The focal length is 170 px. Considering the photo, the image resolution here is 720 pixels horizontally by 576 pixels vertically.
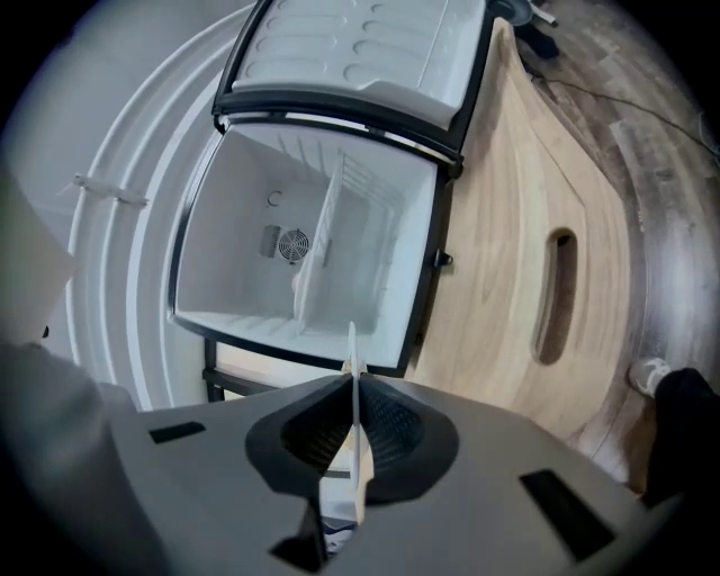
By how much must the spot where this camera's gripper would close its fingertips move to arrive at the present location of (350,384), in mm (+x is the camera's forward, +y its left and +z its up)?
(-9, -1, -5)

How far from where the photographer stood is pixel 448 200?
296mm

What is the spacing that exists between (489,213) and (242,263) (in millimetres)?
552

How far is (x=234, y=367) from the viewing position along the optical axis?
1.042 metres

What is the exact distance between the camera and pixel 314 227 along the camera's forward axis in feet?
1.448

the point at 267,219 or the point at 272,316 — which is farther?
the point at 267,219

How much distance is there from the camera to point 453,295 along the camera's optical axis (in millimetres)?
243

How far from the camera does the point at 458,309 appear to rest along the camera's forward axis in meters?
0.226

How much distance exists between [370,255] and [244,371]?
1.272m

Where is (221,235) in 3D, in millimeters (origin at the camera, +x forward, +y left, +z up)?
(302, 303, 119)

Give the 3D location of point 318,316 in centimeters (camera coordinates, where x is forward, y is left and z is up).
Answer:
(46.5, 11.3, -7.4)

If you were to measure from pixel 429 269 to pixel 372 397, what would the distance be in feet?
0.777

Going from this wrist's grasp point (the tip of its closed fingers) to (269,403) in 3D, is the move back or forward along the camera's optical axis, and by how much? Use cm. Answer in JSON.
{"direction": "back", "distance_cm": 4.4}

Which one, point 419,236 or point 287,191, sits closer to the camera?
point 419,236

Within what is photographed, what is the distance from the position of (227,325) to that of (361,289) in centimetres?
33.0

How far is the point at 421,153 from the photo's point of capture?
0.840ft

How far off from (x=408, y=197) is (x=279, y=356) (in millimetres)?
417

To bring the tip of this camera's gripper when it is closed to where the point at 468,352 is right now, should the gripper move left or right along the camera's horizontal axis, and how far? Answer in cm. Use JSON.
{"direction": "right", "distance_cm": 14.6}

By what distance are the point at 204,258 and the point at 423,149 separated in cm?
48.1

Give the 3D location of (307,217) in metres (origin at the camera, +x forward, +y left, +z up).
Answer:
(0.437, 0.143, 0.200)

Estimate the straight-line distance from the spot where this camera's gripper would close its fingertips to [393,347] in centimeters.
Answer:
19.5

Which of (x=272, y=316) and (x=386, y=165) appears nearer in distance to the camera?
(x=386, y=165)

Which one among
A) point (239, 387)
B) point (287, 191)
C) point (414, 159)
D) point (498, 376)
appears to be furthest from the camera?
point (239, 387)

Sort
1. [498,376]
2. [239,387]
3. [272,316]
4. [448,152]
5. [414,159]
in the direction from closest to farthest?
[498,376] < [448,152] < [414,159] < [272,316] < [239,387]

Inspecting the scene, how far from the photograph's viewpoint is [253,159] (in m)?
0.302

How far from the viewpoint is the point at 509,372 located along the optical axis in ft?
0.410

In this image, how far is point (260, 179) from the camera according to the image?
370 millimetres
